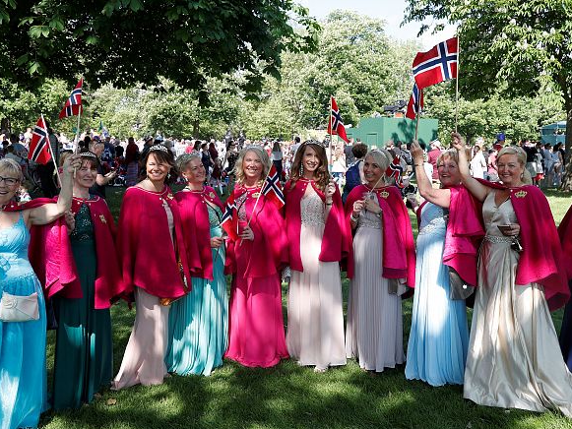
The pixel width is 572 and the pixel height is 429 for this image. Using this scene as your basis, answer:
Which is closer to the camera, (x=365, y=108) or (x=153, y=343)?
(x=153, y=343)

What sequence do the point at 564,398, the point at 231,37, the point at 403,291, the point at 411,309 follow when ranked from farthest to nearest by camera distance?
the point at 231,37
the point at 411,309
the point at 403,291
the point at 564,398

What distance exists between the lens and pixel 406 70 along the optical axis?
73.4m

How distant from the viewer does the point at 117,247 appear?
5.67 metres

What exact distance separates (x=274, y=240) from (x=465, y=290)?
2057mm

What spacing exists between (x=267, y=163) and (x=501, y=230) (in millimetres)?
2622

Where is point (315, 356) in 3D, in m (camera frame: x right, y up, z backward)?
(0.33, -1.57, -6.35)

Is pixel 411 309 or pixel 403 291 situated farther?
pixel 411 309

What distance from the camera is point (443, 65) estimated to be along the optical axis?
19.3 ft

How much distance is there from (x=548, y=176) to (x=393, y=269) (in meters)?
26.0

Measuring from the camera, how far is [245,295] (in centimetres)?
644

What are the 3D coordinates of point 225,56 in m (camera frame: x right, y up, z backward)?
(-1.32, 3.47, -12.88)

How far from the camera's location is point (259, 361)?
6312mm

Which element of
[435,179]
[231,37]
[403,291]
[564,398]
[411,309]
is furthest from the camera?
[435,179]

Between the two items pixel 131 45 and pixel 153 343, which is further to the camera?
pixel 131 45

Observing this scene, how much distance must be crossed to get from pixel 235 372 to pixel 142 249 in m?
1.67

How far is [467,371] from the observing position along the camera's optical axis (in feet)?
18.2

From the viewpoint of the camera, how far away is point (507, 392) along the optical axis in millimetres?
5319

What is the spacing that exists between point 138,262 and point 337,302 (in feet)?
7.21

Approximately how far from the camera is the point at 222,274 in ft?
21.4

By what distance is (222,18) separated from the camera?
11497 millimetres

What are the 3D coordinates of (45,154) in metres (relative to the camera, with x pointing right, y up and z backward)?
(-2.22, 0.55, -5.41)

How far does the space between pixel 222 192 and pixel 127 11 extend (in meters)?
13.9
